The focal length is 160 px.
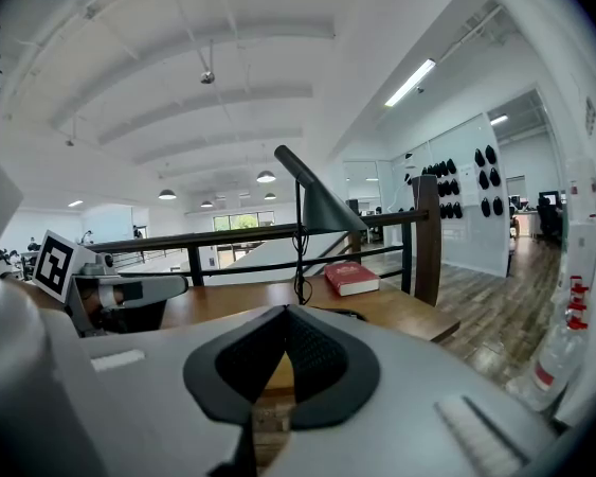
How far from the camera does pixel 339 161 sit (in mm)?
3584

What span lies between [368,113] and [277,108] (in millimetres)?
2632

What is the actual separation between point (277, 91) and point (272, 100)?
23.4 cm

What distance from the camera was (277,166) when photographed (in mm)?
5979

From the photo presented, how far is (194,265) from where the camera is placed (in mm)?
893

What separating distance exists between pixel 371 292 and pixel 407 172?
3.877 metres

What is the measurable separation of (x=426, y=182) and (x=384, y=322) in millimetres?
1198

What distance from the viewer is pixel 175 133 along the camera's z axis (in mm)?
3008

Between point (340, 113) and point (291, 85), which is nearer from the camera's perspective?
point (340, 113)

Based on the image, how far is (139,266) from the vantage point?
14.264 ft

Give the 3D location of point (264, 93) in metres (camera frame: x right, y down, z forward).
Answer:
(-0.669, -3.073, 2.600)

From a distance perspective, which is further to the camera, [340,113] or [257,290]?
[340,113]

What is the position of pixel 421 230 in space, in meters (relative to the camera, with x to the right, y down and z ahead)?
(1.012, -0.051, 1.144)

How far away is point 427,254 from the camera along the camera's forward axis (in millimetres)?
1144

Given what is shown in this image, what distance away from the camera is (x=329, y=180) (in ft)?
12.057

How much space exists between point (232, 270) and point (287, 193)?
20.367ft

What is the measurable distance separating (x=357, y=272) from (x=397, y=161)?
4.103 m

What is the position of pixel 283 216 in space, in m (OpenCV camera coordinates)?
(-0.651, -0.957, 6.954)

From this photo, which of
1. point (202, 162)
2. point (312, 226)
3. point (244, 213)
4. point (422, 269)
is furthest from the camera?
point (244, 213)

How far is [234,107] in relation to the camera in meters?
2.791

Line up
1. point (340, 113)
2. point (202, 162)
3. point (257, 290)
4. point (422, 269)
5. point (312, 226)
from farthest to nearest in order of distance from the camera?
point (202, 162) > point (340, 113) > point (422, 269) > point (257, 290) > point (312, 226)

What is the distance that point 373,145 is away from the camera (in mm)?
3614

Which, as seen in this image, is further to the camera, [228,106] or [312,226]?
[228,106]
